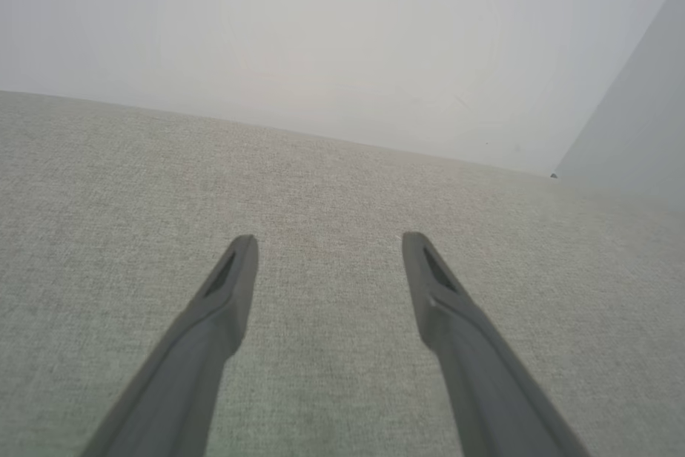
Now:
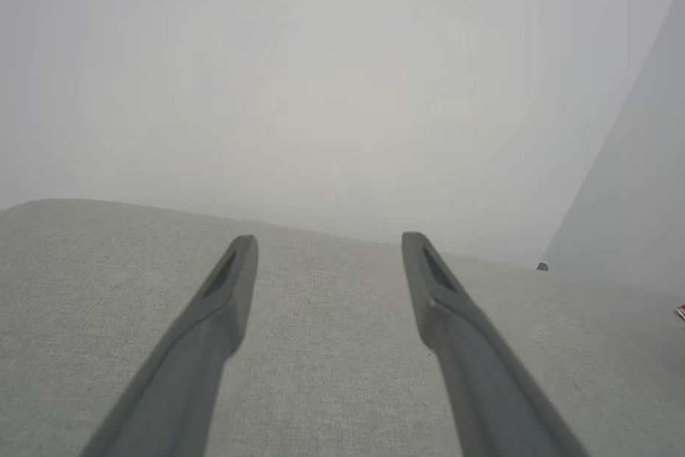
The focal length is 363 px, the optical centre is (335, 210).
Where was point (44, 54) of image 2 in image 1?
out of view
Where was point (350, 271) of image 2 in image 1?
[339, 179]
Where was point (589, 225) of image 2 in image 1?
[613, 131]
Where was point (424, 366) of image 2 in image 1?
hidden
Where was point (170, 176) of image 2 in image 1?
[105, 63]
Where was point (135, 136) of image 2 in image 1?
[50, 8]
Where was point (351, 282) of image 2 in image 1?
[340, 193]
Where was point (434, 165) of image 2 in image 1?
[443, 50]
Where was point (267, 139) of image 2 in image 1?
[227, 10]
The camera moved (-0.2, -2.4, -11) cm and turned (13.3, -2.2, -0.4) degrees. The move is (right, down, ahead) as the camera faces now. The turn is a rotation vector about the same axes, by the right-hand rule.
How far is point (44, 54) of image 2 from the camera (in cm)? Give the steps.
Same point in image 1: out of view, so can't triangulate
Estimated depth ≈ 56.3 cm
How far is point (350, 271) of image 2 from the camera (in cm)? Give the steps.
Same point in image 1: (339, 179)
Lens distortion: small
Corrected for the turn = (339, 179) rotated by (-13.3, 2.2, 0.4) degrees = (353, 264)
Disparity in y = 264 - 271 = -7 px, too small to triangulate
Estimated depth ≈ 40.5 cm
